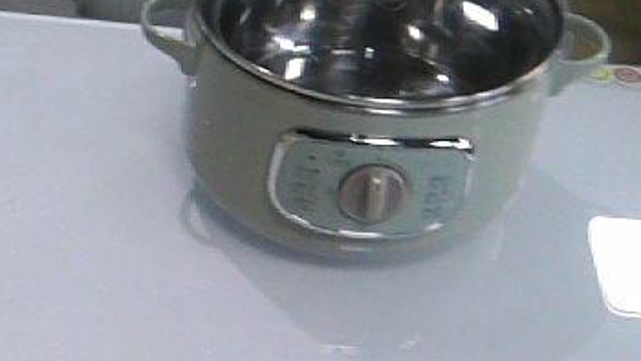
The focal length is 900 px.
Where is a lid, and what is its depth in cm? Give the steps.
Pixel: (471, 37)
Edges: (196, 10), (559, 10)
Size in the image = 559 − 196 = 363 px
True size ≈ 23.7 cm
Depth = focal length × true size / size in the image = 900 × 23.7 / 363 = 58.8 cm
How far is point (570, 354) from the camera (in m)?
0.563
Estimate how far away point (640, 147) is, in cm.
72.8
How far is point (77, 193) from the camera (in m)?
0.662
